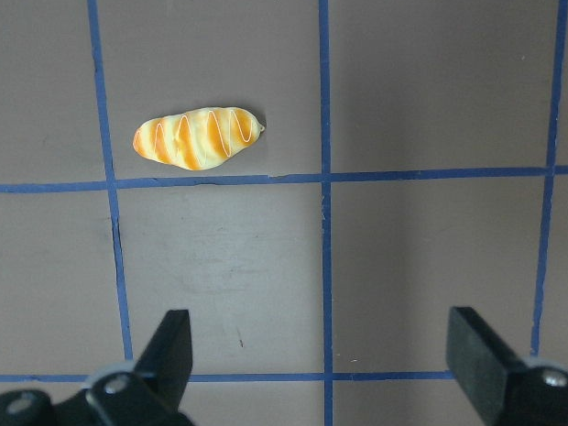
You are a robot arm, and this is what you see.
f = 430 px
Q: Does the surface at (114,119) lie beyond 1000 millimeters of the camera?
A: No.
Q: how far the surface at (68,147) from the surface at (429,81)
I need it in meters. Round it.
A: Just about 0.40 meters.
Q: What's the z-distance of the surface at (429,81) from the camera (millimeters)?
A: I'd estimate 447 millimeters.
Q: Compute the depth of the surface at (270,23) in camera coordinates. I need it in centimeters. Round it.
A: Roughly 44 centimeters from the viewpoint.
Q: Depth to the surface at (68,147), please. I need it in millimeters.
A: Close to 479 millimeters.
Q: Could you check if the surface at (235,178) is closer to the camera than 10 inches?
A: No.
